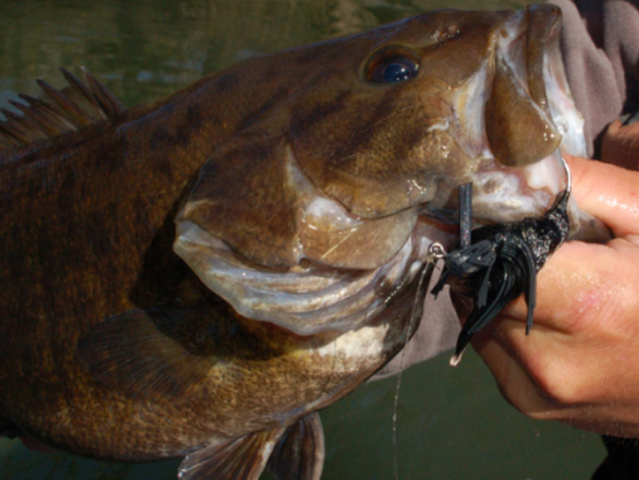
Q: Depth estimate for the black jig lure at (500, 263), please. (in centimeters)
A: 18.1cm.
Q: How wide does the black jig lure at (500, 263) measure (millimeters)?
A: 26mm.
